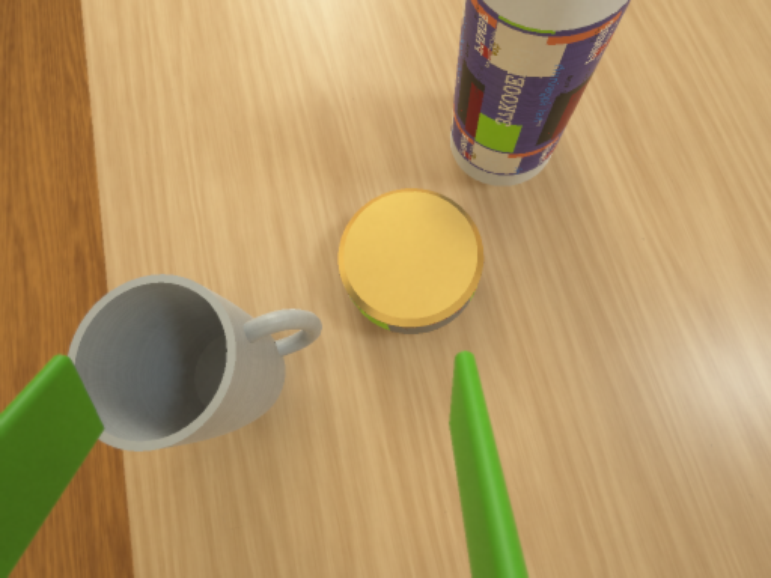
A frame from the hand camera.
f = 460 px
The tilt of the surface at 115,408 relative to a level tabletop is 89°.
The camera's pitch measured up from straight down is 15°.
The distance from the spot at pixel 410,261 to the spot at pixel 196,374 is 153mm.
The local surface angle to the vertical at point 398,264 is 90°.
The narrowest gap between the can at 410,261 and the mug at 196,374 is 24mm.
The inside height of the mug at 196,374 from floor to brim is 95mm.
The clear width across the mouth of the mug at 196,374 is 68mm.
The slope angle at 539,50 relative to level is 90°.
